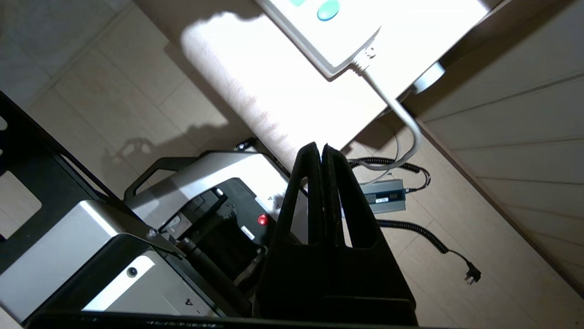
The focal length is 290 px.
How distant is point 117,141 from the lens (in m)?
1.02

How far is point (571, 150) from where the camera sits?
0.53m

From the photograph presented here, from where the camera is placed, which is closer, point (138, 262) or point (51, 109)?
point (138, 262)

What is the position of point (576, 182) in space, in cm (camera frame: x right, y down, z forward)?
(57.1, 3.3, 58.1)

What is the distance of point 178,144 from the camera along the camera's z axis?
1.01 meters

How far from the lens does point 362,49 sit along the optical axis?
0.22 metres

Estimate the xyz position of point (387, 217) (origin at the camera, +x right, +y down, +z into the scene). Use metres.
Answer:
(0.310, 0.167, 0.952)

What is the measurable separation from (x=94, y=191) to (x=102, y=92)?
34.34 inches

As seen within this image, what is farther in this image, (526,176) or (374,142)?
(374,142)

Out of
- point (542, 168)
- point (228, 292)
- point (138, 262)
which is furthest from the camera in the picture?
point (542, 168)

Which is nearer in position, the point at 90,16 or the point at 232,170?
the point at 232,170

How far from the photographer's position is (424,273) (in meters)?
0.95

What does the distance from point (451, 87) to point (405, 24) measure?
19.83 inches

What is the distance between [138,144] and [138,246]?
814 mm

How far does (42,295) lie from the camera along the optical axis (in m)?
0.30

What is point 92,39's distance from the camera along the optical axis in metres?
1.00

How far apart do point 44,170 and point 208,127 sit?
690mm

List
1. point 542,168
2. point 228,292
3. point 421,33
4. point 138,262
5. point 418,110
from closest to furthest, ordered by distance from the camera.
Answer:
point 421,33
point 138,262
point 228,292
point 542,168
point 418,110

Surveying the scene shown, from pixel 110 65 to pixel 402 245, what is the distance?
3.836 ft

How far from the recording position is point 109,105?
101.6 centimetres

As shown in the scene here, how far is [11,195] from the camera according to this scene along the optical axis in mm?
1059

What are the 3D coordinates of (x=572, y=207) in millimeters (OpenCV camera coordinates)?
(629, 93, 648)

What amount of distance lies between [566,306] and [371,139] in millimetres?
811
